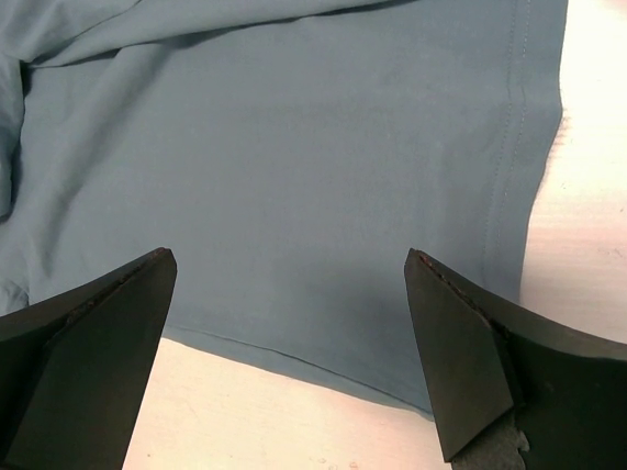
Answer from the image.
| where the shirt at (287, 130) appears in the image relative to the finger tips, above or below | above |
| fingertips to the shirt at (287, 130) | 132 millimeters |
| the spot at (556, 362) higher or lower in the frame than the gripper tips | lower |
